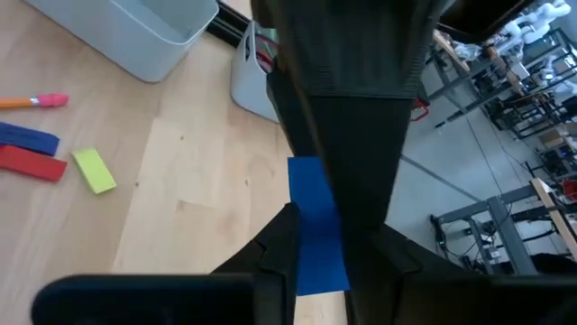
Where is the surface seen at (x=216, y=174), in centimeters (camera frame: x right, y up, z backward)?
(-9.3, -1.3, -37.3)

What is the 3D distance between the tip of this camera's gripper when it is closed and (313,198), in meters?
0.009

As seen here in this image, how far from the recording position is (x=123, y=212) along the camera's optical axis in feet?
0.935

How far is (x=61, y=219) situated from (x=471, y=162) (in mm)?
4587

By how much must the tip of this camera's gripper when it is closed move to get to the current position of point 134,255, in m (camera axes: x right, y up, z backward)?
(-0.157, -0.068, -0.165)

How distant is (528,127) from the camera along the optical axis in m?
5.167

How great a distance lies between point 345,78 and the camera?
0.071 meters

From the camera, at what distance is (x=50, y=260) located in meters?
0.235

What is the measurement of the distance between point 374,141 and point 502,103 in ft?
21.471

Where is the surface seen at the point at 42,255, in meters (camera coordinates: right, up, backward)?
(-0.199, -0.074, -0.233)

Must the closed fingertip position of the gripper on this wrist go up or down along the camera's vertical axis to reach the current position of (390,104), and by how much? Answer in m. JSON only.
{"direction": "up", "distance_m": 0.033}

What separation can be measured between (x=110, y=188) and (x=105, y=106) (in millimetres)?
99

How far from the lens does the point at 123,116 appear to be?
32.9 cm

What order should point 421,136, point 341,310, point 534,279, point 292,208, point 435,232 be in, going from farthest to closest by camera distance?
point 421,136
point 435,232
point 341,310
point 292,208
point 534,279

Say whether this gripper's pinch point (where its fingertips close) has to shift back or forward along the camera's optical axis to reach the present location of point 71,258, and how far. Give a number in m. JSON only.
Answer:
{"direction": "forward", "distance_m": 0.135}

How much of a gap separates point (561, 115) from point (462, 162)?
259.6cm

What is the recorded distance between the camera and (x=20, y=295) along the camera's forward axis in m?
0.216

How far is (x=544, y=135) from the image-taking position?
16.479 ft

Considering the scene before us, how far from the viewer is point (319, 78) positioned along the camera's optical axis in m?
0.070

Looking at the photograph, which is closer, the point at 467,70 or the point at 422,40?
the point at 422,40

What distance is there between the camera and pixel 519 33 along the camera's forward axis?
2623 millimetres

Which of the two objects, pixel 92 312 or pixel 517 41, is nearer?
pixel 92 312

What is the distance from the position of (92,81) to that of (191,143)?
0.412ft

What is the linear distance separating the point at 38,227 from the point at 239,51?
347mm

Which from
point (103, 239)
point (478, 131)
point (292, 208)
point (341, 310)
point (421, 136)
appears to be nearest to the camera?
point (292, 208)

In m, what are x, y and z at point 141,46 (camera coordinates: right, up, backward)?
(-0.164, 0.131, -0.323)

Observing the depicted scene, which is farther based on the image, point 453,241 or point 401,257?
point 453,241
